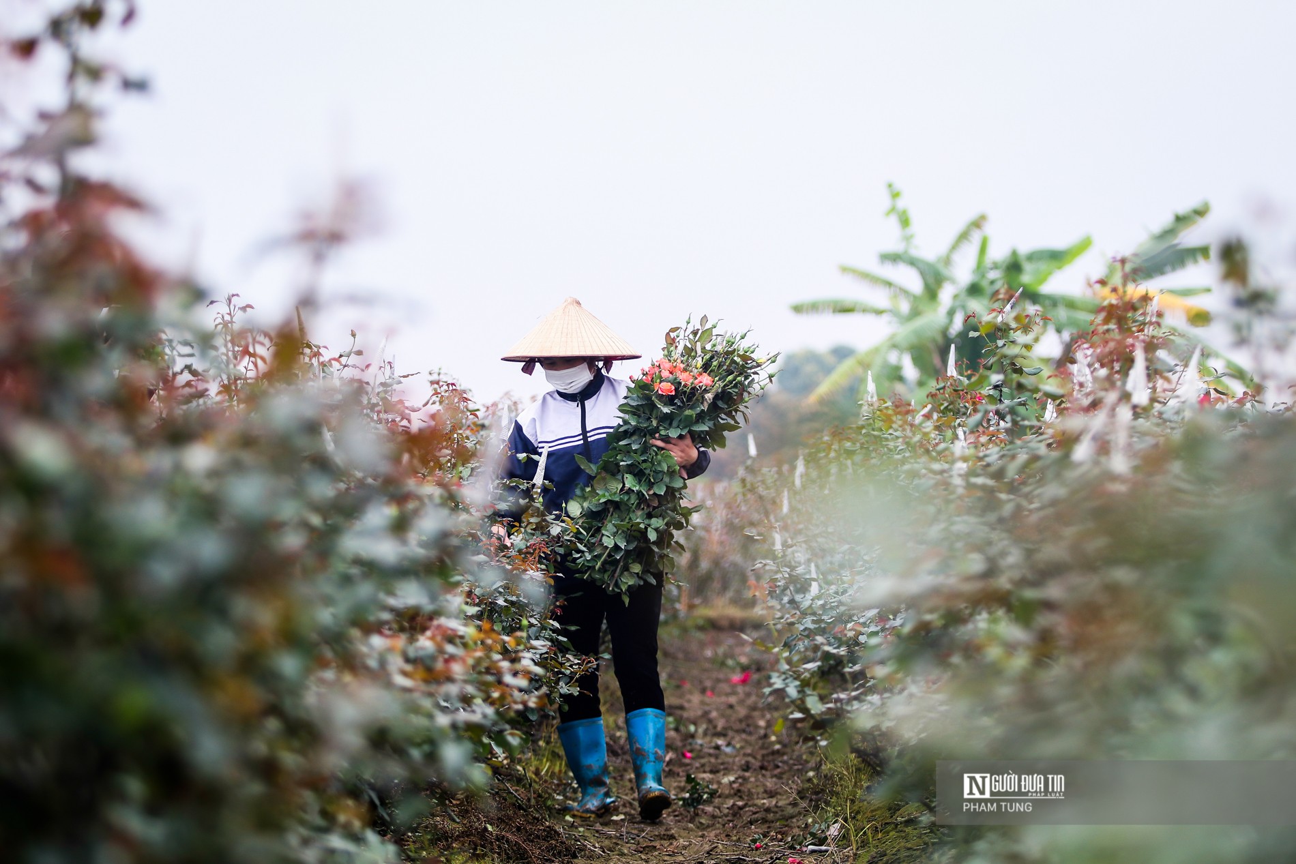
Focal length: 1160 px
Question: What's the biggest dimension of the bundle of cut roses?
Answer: Approximately 0.82 metres.

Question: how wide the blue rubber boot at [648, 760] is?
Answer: Approximately 0.10 metres.

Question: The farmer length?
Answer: Approximately 1.58 metres.

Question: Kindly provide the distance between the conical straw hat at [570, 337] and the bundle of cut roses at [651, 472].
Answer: Approximately 0.51 metres.

